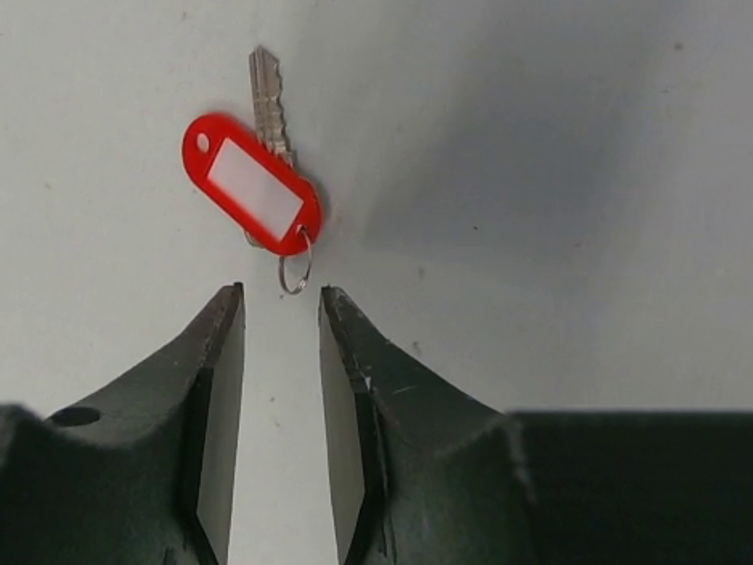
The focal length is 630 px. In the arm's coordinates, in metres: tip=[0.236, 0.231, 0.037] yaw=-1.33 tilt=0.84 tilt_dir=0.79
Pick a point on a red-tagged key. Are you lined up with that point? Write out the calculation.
Red-tagged key: pixel (235, 169)
Going straight down, the gripper lands at: (332, 272)
Offset right in the picture ≈ -0.026 m
Offset up in the picture ≈ 0.028 m
Picture right, in the arm's axes = (cos(yaw), sin(yaw)) = (cos(-1.33), sin(-1.33)) = (0.238, -0.971)
Picture up, in the arm's axes = (-sin(yaw), cos(yaw)) = (0.971, 0.238)
Move = offset right × picture right + offset up × picture up = -0.026 × (0.238, -0.971) + 0.028 × (0.971, 0.238) = (0.021, 0.032) m
Goal = tip + move = (0.236, 0.231) + (0.021, 0.032) = (0.257, 0.263) m
Length of the move = √(0.021² + 0.032²) = 0.038 m
Lined up (within 0.02 m)? 0.038 ≥ 0.02, so no
